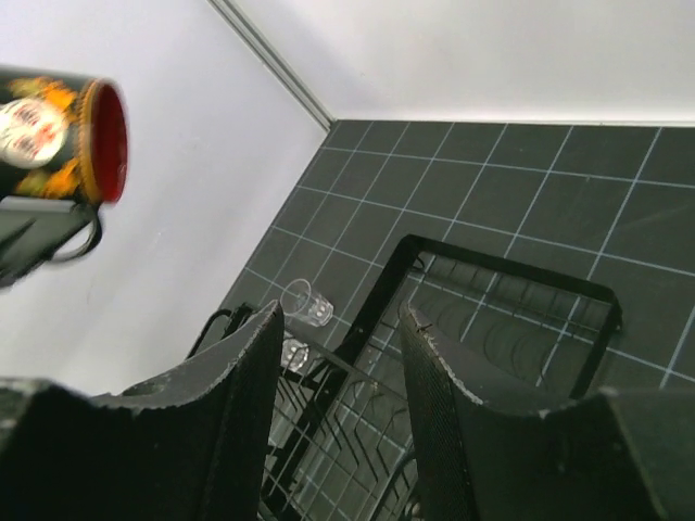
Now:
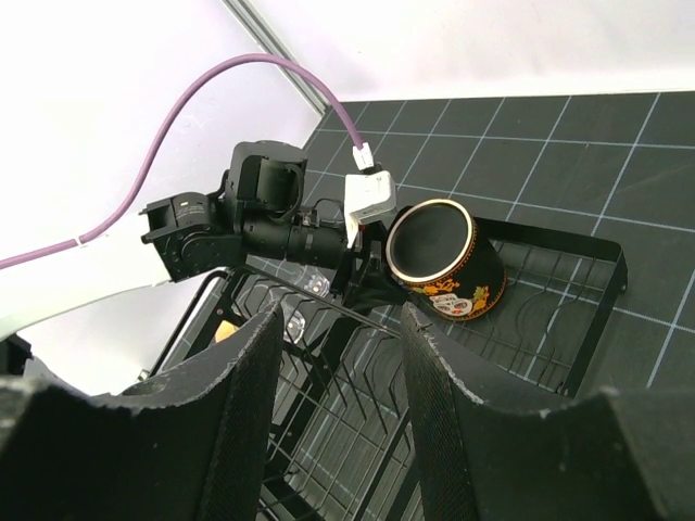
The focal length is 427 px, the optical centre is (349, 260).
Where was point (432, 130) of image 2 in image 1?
[435, 154]
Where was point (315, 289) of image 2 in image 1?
[318, 314]
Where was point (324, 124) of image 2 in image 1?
[329, 141]
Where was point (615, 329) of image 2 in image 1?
[608, 370]
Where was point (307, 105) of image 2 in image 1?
[312, 121]
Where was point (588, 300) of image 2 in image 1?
[583, 338]
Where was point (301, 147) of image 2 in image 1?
[306, 164]
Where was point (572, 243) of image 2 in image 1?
[569, 284]
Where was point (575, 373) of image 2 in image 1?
hidden
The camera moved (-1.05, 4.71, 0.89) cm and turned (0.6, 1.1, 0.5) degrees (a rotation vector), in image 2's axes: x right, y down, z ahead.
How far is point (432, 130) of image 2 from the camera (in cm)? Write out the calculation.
In image 1: (435, 154)
Lens distortion: small
Corrected for the turn = (435, 154) rotated by (-0.6, -1.1, -0.5) degrees = (425, 158)
Disparity in y = 158 - 130 = 28 px
Pixels from centre = 158 - 260 = -102 px
Depth = (focal length * move down - pixels from centre * move ahead) / disparity = (427 * 4.71 - (-102) * 0.89) / 28 = (2011.17 - (-90.78)) / 28 = 2101.95 / 28 = 75.1 cm
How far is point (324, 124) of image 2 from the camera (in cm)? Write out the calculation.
In image 1: (329, 141)
Lens distortion: small
Corrected for the turn = (329, 141) rotated by (-0.6, -1.1, -0.5) degrees = (320, 146)
Disparity in y = 146 - 124 = 22 px
Pixels from centre = 146 - 260 = -114 px
Depth = (focal length * move down - pixels from centre * move ahead) / disparity = (427 * 4.71 - (-114) * 0.89) / 22 = (2011.17 - (-101.46)) / 22 = 2112.63 / 22 = 96.0 cm
